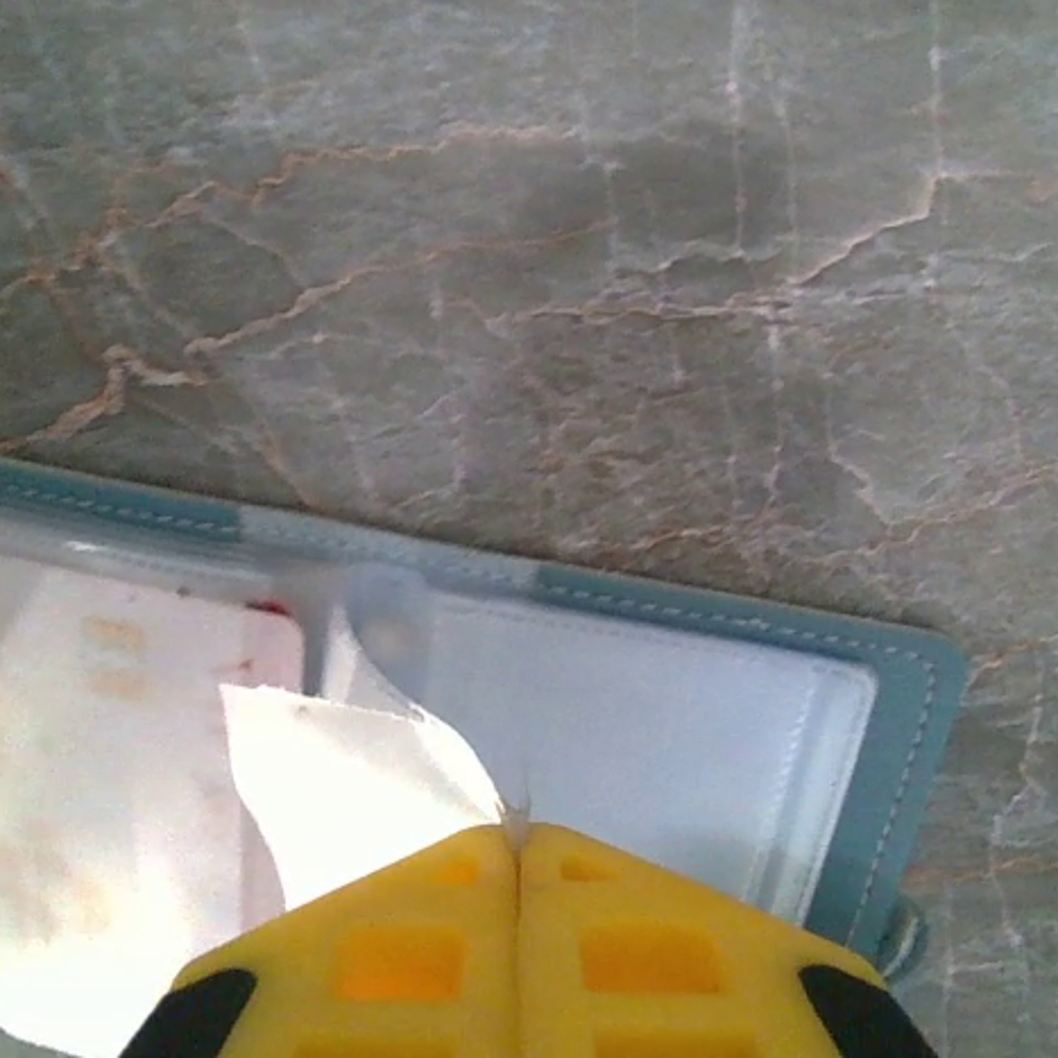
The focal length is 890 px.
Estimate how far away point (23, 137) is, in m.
0.113
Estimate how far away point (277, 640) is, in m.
0.117
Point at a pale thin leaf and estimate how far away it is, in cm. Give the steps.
Position in the image: (356, 780)
Endpoints: (244, 802), (442, 723)
Apparent size = √((442 - 244)² + (802 - 723)²) = 213 px
Actual size ≈ 3.0 cm
Depth = focal length · actual size / apparent size = 890 · 3.0 / 213 = 12.5 cm
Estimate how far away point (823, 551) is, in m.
0.117
